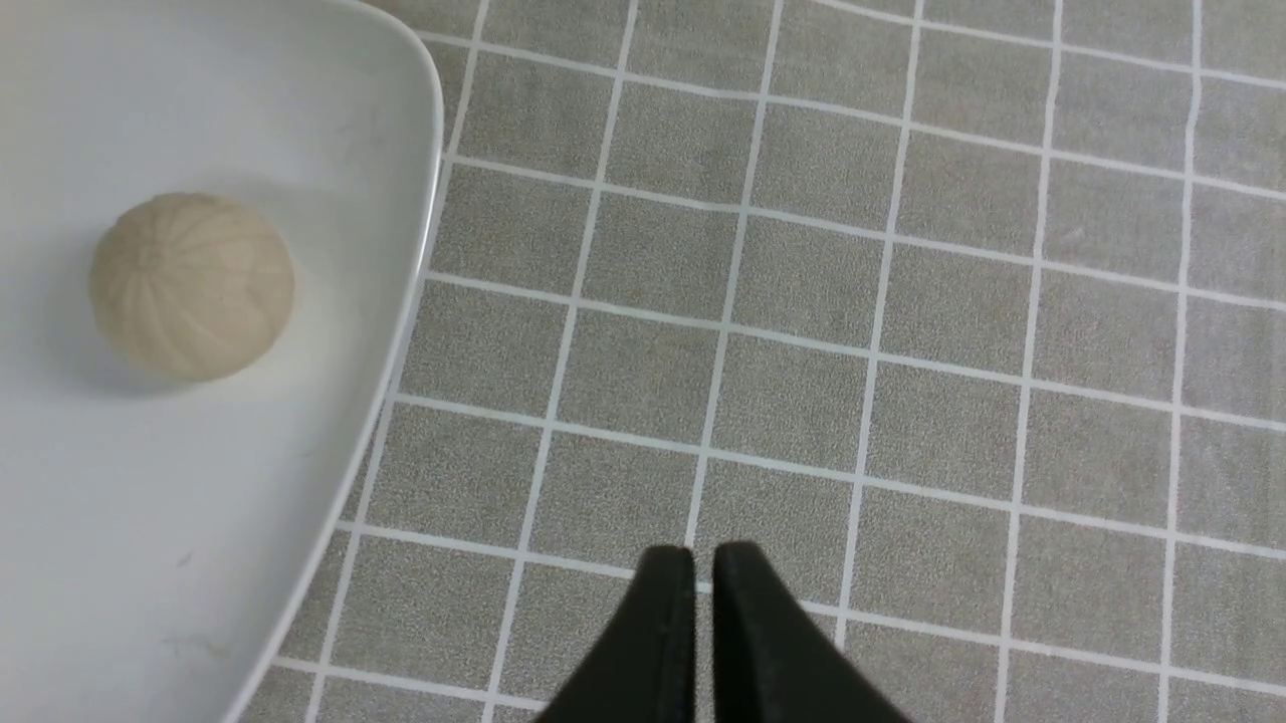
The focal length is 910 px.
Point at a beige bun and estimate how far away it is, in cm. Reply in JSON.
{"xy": [192, 284], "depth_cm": 24.2}
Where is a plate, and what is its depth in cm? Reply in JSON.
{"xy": [332, 421], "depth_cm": 26.9}
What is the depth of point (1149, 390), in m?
0.29
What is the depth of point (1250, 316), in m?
0.30
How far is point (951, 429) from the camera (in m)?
0.29
